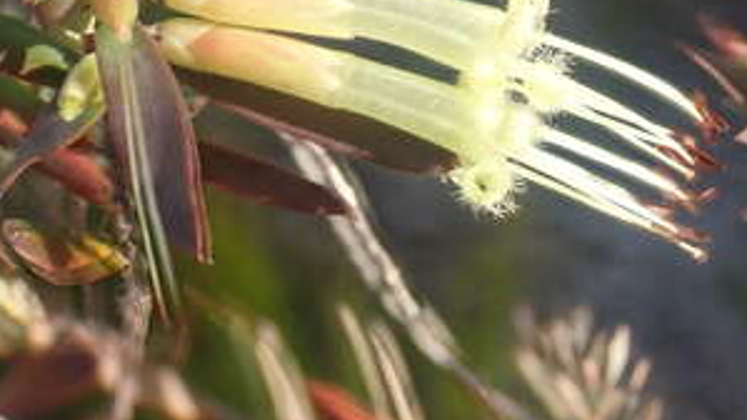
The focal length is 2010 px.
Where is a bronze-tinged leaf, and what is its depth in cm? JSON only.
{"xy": [153, 153], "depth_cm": 15.8}
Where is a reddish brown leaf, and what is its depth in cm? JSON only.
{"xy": [323, 123], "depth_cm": 17.0}
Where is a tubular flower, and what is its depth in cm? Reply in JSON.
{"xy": [438, 111], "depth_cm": 16.7}
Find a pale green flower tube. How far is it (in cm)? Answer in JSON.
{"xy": [423, 36], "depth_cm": 16.9}
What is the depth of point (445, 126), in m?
0.17
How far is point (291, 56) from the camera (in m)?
0.17
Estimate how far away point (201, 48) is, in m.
0.17
